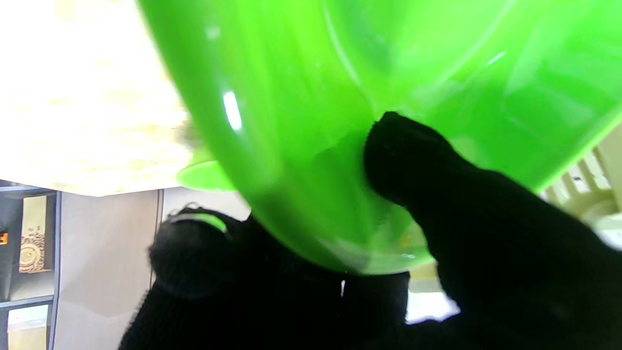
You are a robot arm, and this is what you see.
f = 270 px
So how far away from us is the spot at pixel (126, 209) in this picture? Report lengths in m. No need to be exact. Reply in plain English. The spot at pixel (126, 209) has a depth from the camera of 0.57 m.
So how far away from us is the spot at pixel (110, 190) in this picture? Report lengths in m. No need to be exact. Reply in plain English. The spot at pixel (110, 190) has a depth from the camera of 0.53 m.
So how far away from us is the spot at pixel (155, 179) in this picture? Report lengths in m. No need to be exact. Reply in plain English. The spot at pixel (155, 179) has a depth from the camera of 0.49 m.
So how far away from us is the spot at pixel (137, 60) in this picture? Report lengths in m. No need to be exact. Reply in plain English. The spot at pixel (137, 60) has a depth from the camera of 0.19 m.
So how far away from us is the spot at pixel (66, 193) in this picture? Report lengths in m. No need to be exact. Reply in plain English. The spot at pixel (66, 193) has a depth from the camera of 0.58 m.
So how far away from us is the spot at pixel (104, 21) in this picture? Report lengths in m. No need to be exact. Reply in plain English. The spot at pixel (104, 21) has a depth from the camera of 0.16 m.
